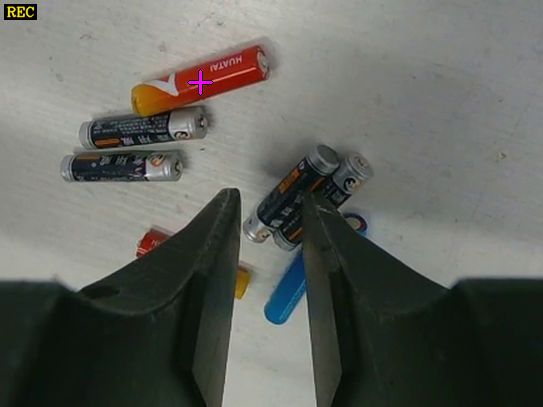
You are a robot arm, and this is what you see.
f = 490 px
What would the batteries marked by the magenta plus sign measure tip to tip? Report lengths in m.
I'd say 0.044 metres.
